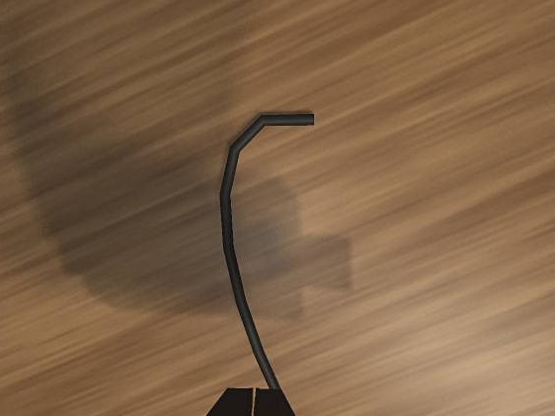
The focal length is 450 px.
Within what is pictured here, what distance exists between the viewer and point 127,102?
0.191 m

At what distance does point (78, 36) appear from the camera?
19.0cm

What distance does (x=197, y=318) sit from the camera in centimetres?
20.0

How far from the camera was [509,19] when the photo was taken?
176 mm

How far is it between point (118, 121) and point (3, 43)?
0.058 metres

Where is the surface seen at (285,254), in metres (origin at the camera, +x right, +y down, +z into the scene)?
(0.004, 0.020, 0.193)

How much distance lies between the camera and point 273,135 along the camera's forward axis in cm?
18.8

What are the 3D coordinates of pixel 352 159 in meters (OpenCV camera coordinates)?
(0.031, -0.020, 0.187)

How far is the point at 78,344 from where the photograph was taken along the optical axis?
0.675ft

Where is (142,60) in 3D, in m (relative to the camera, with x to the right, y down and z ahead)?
(-0.056, -0.061, 0.189)

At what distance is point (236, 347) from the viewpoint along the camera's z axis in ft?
0.656

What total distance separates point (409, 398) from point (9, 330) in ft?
0.604

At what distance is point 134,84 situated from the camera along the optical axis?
0.625 feet

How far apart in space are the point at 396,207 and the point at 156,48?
0.391 feet

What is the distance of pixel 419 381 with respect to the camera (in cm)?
19.5
